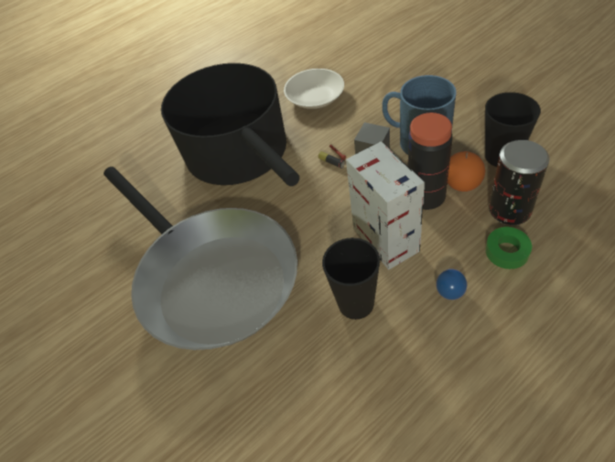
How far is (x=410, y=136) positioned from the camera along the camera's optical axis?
0.725 metres

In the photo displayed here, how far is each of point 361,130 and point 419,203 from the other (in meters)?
0.252

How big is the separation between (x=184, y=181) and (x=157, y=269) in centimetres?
20.4

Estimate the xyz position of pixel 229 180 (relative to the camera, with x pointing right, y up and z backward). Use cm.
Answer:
(-13.6, 8.9, -89.5)

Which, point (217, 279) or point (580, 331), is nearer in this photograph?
point (580, 331)

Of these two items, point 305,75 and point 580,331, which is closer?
point 580,331

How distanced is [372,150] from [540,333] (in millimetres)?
331

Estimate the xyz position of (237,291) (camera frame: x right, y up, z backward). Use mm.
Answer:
(-103, -90, -761)

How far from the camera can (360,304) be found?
2.191 ft

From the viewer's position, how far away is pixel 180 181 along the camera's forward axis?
36.57 inches

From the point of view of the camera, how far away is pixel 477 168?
78.0 centimetres

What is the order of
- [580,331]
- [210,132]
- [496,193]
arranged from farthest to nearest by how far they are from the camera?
1. [210,132]
2. [496,193]
3. [580,331]

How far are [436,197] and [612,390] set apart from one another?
13.83 inches

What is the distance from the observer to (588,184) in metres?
0.797

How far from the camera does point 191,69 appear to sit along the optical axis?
3.758 ft

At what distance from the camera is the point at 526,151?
0.695 meters

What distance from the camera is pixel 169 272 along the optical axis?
0.800 metres
